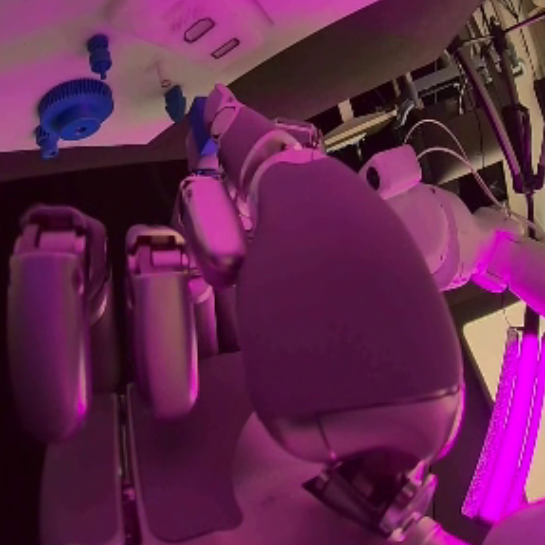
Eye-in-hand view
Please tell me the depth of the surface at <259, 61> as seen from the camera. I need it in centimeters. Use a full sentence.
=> The distance from the camera to the surface at <259, 61> is 22.0 cm.
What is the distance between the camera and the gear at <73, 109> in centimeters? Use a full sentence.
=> Relative to the camera, the gear at <73, 109> sits at a depth of 13.0 cm.
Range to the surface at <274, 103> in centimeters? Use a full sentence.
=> Measured from the camera, the surface at <274, 103> is 37.5 cm away.
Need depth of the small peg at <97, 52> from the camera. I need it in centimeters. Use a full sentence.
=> Seen from the camera, the small peg at <97, 52> lies at a depth of 10.1 cm.
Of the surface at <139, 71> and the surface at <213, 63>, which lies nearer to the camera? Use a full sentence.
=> Of the surface at <213, 63> and the surface at <139, 71>, the one nearer the lens is the surface at <139, 71>.
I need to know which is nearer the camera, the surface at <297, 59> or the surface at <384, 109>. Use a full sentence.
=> Comparing how far the surface at <297, 59> and the surface at <384, 109> are from the camera, the nearer is the surface at <297, 59>.
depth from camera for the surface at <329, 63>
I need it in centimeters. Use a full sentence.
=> Seen from the camera, the surface at <329, 63> lies at a depth of 29.6 cm.
